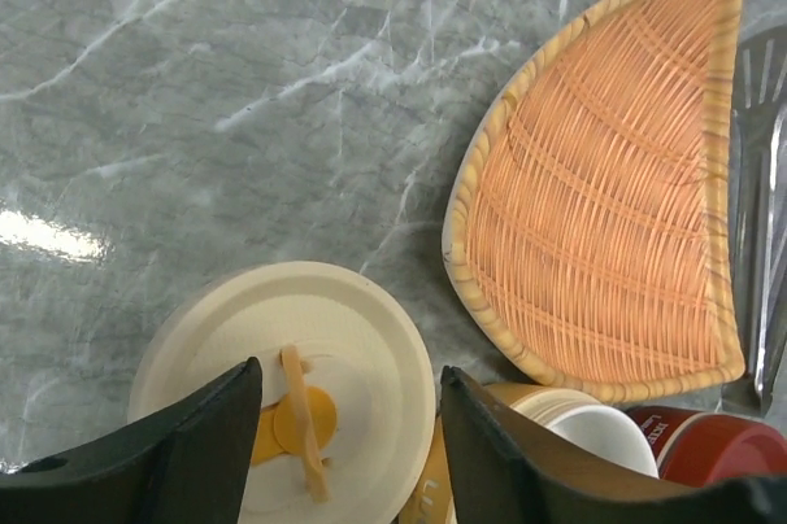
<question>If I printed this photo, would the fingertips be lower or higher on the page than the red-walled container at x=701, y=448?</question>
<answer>Higher</answer>
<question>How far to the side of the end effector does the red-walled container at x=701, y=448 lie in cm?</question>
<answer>Right by 17.3 centimeters</answer>
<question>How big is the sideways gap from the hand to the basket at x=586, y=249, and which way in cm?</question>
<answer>Right by 12.4 centimeters</answer>
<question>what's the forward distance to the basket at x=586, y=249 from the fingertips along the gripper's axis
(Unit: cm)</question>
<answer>12.6 centimeters</answer>
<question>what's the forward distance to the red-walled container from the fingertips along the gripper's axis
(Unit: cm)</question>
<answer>3.0 centimeters</answer>
